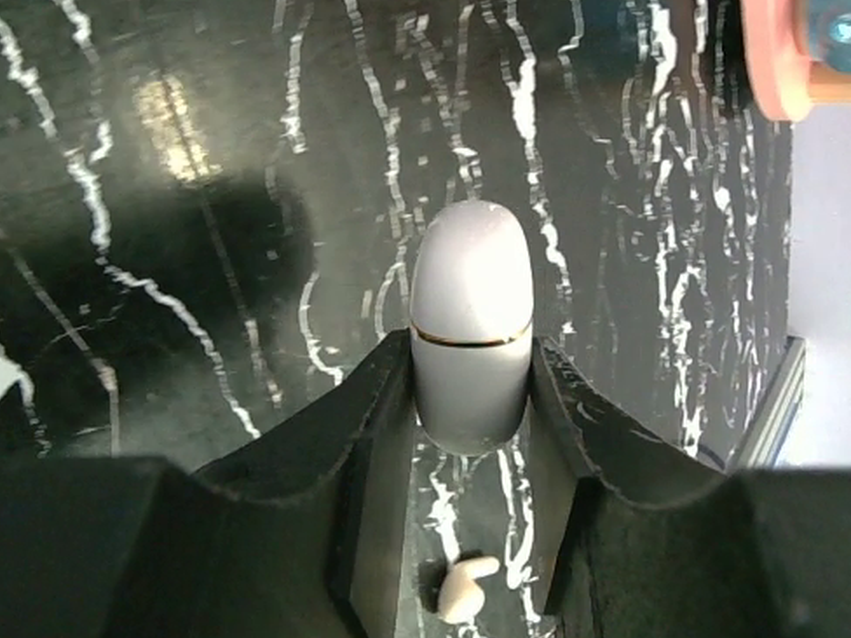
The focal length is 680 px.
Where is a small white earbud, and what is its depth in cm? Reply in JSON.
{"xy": [461, 597], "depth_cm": 23.2}
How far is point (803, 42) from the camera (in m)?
0.40
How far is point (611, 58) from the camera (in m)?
0.29
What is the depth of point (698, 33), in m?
0.36
